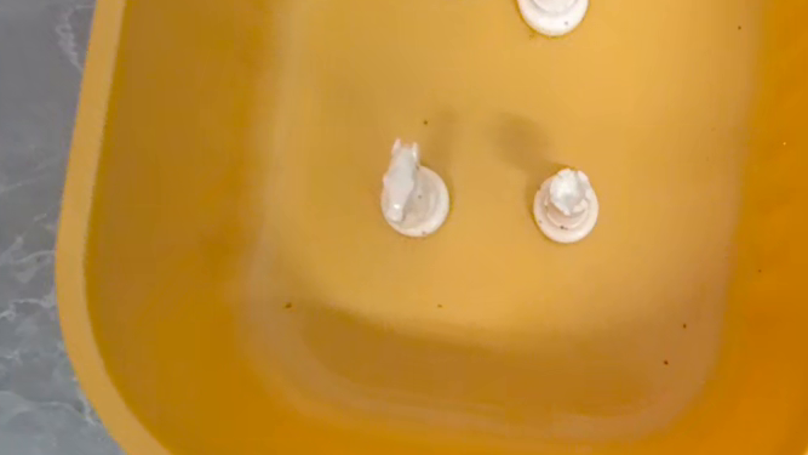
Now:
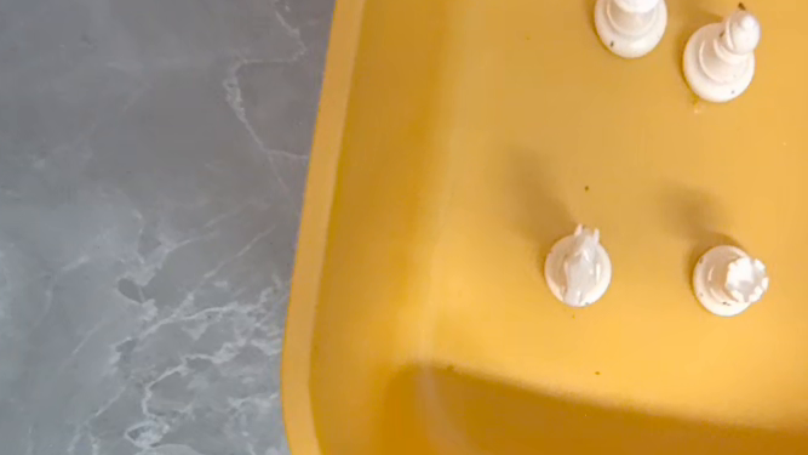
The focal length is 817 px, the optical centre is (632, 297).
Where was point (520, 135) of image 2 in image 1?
[357, 72]
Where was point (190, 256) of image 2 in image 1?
[19, 200]
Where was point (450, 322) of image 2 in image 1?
[284, 256]
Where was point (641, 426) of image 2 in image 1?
[487, 360]
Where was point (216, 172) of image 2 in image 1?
[46, 116]
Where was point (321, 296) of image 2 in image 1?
[99, 186]
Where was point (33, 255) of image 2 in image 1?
out of view
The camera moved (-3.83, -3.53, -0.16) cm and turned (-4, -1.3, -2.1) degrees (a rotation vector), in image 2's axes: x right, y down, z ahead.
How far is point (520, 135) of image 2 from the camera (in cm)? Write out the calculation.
In image 1: (357, 72)
Lens distortion: small, but non-square pixels can throw off triangulation
Depth ≈ 22.9 cm
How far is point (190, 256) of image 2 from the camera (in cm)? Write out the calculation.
In image 1: (19, 200)
Lens distortion: small
Without the rotation = (19, 200) rotated by (4, 1.3, 2.1) degrees = (46, 122)
Parallax in x = 46 − 190 = -144 px
Pixels from centre = 46 − 632 = -586 px
Depth = (focal length × move right − pixels from centre × move ahead) ÷ parallax = (817 × (-3.83) − (-586) × (-0.16)) ÷ (-144) = (-3129.11 − 93.76) ÷ (-144) = -3222.87 ÷ (-144) = 22.4 cm
